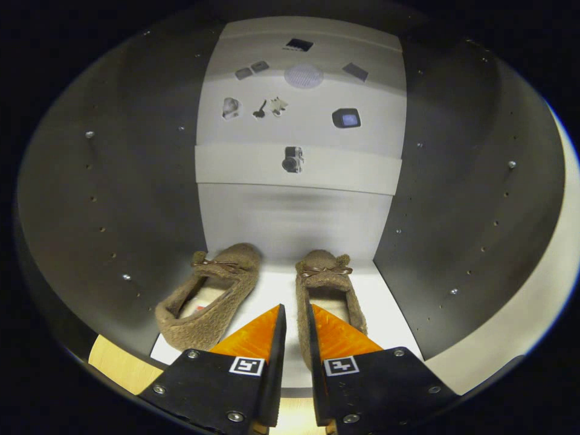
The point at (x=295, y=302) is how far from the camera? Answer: Approx. 260mm.
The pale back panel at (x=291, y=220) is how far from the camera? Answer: Approx. 332mm.
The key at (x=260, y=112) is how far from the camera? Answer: Approx. 266mm.
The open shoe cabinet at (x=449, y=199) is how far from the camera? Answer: Approx. 168mm.
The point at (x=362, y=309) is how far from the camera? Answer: Approx. 246mm.
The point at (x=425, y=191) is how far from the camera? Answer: Approx. 216mm.
